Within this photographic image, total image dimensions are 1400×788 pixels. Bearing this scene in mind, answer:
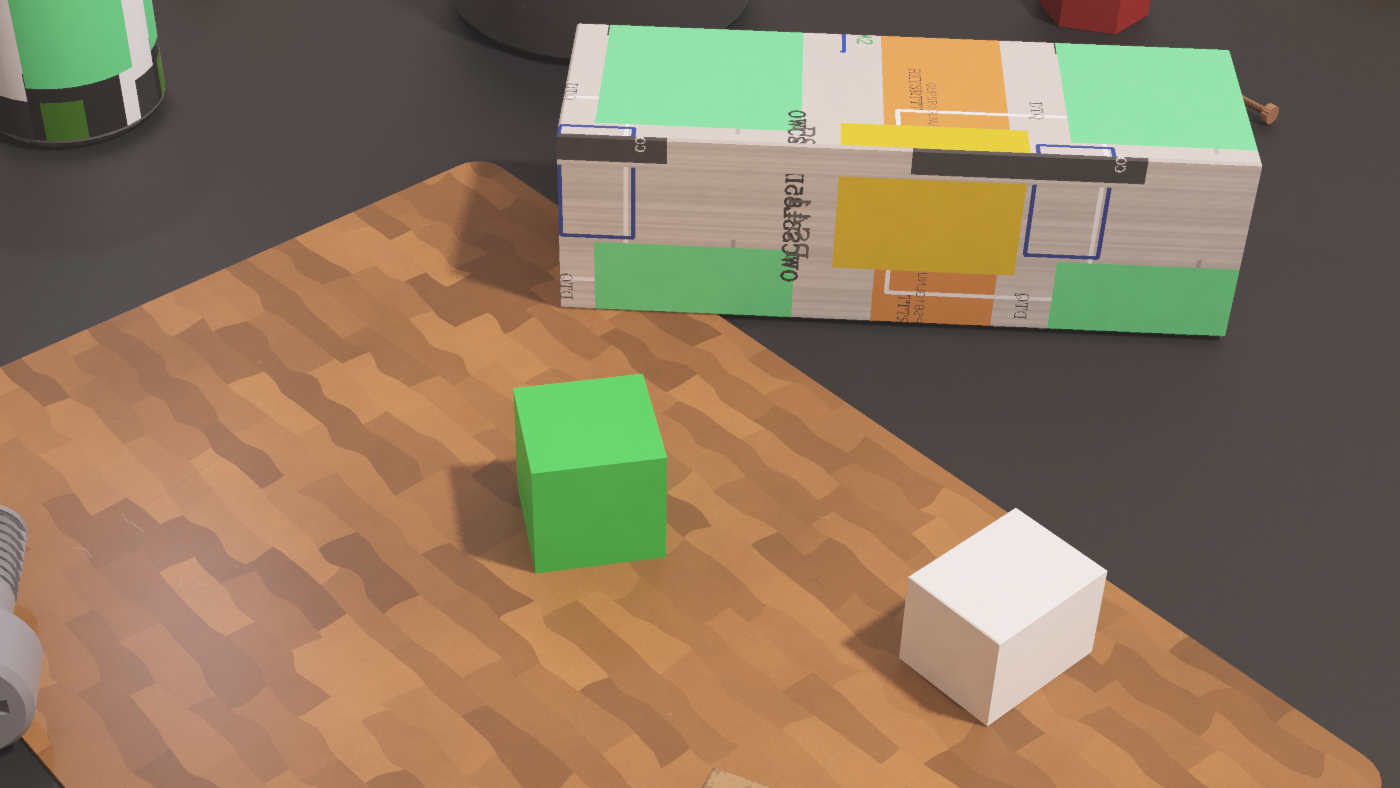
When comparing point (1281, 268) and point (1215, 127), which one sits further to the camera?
point (1281, 268)

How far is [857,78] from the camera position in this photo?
0.680 metres

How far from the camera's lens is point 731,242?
26.50 inches

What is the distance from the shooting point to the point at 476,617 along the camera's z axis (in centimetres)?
58.3

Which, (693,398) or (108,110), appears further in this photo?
(108,110)

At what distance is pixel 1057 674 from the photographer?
0.569m

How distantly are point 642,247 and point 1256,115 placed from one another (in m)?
0.262

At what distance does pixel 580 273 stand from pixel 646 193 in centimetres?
3.8

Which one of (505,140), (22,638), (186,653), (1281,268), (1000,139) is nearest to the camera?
(22,638)

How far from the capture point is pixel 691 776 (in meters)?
0.541

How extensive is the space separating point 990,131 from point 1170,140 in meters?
0.055

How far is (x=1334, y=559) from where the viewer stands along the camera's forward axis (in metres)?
0.610

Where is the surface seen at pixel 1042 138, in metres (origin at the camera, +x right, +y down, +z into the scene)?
(0.105, -0.078, 0.654)

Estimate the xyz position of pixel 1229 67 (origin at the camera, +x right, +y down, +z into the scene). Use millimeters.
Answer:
(171, -105, 690)

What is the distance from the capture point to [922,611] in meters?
0.556

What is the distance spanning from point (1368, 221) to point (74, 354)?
1.433 feet

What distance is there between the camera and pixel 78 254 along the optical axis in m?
0.713
